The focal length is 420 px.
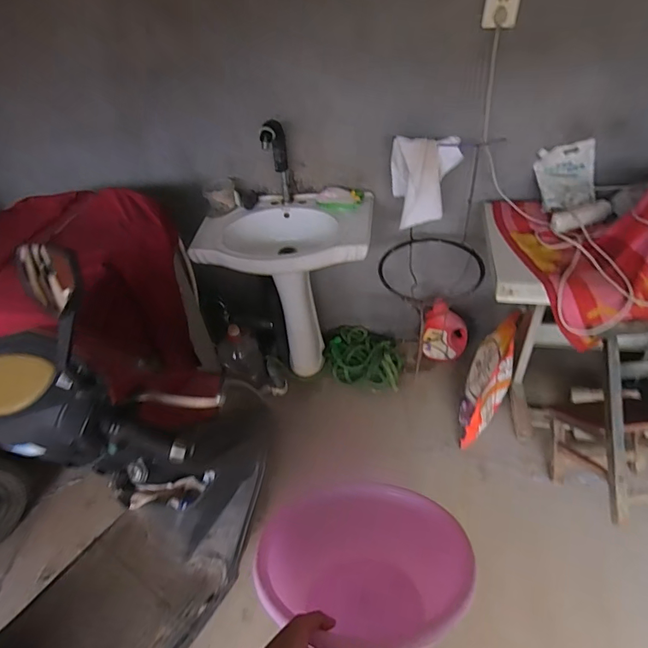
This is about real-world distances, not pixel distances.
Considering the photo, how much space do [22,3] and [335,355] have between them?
1.674m

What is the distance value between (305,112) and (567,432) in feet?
4.909

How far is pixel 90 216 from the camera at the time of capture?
124.2 cm

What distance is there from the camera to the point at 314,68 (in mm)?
1449

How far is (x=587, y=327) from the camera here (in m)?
1.152

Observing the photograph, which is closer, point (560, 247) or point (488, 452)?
point (560, 247)

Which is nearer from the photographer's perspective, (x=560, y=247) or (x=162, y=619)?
(x=162, y=619)

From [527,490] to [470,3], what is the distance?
5.143 ft

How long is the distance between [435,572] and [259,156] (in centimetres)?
146.0

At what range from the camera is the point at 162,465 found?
94.7 cm

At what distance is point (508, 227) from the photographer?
1379 millimetres

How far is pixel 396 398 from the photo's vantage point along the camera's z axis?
182.2cm

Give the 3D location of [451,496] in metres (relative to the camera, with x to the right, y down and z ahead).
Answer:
(0.482, 0.656, 1.605)

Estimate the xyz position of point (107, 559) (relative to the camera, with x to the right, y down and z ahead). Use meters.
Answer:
(-0.582, 0.633, 1.138)

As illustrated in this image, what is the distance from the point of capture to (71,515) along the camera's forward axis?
1.559 meters

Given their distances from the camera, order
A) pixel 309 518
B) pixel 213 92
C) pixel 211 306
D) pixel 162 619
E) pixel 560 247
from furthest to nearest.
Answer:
pixel 211 306
pixel 213 92
pixel 560 247
pixel 162 619
pixel 309 518

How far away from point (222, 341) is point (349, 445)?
74.1 cm

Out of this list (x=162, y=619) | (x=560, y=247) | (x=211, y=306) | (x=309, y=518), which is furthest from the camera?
(x=211, y=306)

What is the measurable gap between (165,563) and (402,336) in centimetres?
133.5

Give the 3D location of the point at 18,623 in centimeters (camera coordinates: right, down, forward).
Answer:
(-73.8, 72.2, 102.1)

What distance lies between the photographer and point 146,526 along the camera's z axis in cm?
119.0

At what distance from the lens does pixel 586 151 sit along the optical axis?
140.1cm

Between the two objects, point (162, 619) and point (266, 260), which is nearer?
point (162, 619)
